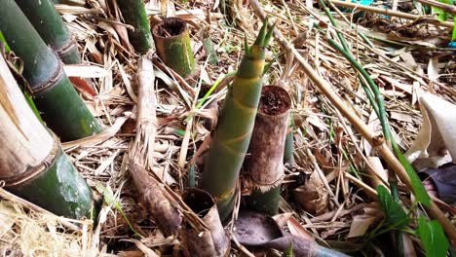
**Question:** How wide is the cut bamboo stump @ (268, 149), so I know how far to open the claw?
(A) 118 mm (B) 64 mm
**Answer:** (B)

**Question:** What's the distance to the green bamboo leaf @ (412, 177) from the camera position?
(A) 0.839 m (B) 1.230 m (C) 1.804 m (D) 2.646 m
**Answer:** (B)

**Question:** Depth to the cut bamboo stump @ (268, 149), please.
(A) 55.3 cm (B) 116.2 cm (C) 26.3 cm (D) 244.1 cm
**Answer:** (B)

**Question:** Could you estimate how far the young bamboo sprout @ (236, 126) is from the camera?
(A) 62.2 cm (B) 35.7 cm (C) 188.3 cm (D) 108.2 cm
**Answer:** (D)

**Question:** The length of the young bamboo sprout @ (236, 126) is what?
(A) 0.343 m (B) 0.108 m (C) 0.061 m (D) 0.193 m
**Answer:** (A)

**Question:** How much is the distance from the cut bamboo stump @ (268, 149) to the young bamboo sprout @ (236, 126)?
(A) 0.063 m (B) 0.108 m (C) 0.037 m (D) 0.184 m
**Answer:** (B)

